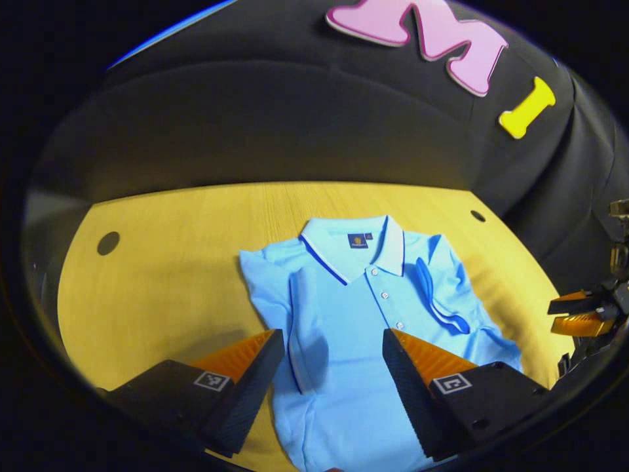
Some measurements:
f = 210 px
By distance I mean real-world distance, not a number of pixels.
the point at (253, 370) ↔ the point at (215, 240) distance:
9 inches
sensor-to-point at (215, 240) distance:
11 inches
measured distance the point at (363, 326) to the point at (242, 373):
6 inches
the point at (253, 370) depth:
3 inches
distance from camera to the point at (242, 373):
3 inches
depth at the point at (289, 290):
9 inches
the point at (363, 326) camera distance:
8 inches
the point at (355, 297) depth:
9 inches
